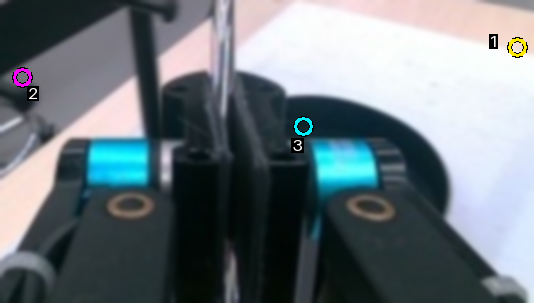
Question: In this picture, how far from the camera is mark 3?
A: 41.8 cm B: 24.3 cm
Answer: A

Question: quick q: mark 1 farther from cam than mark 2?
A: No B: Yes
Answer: A

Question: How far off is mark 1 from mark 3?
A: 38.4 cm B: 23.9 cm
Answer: B

